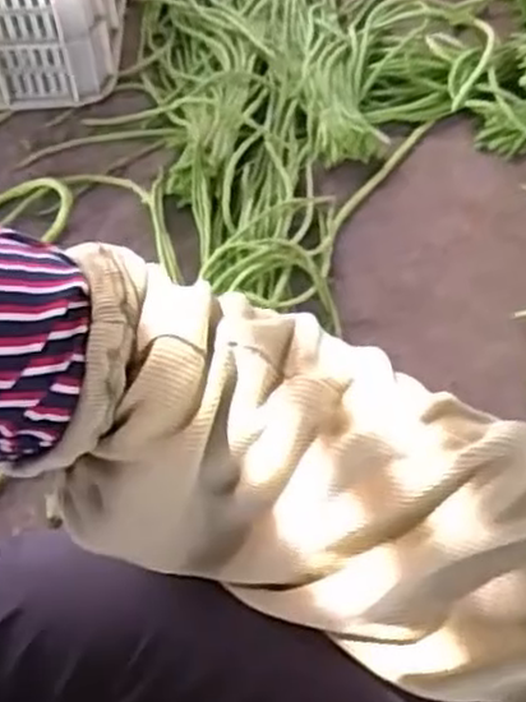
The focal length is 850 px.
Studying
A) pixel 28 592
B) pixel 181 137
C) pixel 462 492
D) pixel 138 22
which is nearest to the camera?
pixel 462 492

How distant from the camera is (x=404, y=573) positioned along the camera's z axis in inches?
10.46

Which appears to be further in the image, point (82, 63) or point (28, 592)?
point (82, 63)

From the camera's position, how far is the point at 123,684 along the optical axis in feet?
1.132

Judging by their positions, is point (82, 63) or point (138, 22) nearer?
point (82, 63)

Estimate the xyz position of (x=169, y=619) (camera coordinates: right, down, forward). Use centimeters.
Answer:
(-3.7, 10.4, 33.6)

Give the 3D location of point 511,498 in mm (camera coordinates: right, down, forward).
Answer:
(71, 42, 258)

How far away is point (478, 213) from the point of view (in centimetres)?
97.4

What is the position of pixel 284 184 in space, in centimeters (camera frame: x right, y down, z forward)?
(2.3, -19.1, 96.9)

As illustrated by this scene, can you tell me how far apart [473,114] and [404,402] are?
846 millimetres

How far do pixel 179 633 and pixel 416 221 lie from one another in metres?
0.715

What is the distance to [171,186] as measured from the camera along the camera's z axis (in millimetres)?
984

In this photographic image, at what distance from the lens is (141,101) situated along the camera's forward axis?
111.6 cm

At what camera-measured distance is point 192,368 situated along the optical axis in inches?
11.11

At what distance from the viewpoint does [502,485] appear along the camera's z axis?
25.9 centimetres

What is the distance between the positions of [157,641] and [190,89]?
0.852 m

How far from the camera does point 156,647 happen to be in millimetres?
338

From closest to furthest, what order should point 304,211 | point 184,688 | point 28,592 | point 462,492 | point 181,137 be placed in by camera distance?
point 462,492, point 184,688, point 28,592, point 304,211, point 181,137

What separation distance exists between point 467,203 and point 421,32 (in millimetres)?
261

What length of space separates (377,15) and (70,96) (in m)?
0.426

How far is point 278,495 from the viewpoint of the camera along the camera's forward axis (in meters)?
0.288

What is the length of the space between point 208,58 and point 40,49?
0.763 feet

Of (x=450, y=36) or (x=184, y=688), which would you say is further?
(x=450, y=36)
